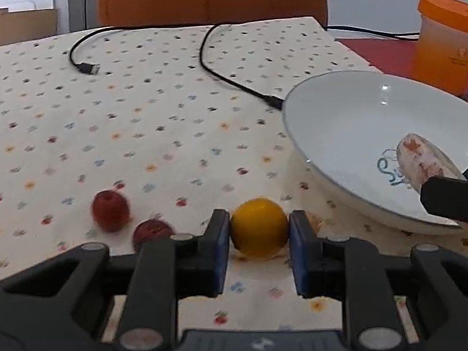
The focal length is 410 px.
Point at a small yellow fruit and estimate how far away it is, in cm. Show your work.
Pixel: (258, 226)
Edges: (259, 198), (259, 258)
Span in pixels = 258 - 198 = 60 px
Actual span ≈ 2.1 cm
Depth = focal length · actual span / span in pixels = 410 · 2.1 / 60 = 14.3 cm
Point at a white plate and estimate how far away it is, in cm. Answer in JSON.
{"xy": [346, 122], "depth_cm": 35.4}
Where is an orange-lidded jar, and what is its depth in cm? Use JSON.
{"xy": [456, 28], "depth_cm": 42.4}
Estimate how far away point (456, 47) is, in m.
0.441
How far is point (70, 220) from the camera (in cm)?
23.1
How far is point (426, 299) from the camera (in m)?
0.079
